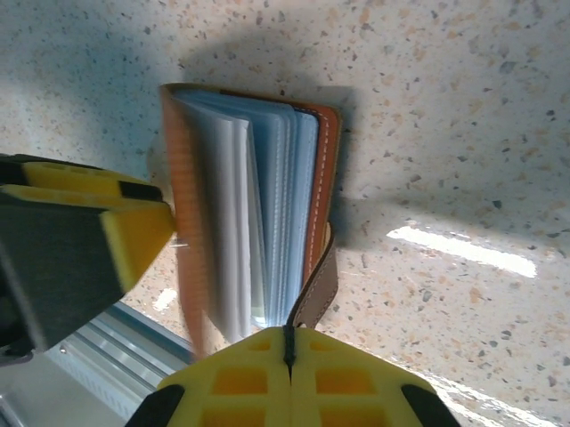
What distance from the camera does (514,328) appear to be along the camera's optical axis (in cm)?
11.9

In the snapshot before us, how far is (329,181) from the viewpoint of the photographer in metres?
0.129

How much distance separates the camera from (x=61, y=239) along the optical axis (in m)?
0.119

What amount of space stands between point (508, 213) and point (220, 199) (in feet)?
0.316

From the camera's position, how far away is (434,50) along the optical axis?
0.103 metres

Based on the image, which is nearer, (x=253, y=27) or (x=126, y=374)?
(x=253, y=27)

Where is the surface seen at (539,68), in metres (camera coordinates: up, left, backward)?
(0.040, -0.067, -0.091)

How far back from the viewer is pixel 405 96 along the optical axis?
0.365ft

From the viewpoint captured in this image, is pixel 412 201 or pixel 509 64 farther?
pixel 412 201

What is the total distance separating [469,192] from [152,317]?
22.6 centimetres

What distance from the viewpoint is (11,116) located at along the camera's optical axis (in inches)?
10.20

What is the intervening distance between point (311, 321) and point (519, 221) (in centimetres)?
7.3

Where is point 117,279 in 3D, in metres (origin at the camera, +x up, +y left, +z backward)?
(-0.024, 0.065, -0.134)

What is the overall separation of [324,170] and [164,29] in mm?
99

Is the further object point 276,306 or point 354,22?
point 276,306

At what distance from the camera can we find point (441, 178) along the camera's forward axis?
11.5 centimetres

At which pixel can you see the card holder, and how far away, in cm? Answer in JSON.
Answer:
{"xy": [268, 197], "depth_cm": 12.9}

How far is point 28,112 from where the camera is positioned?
9.55 inches
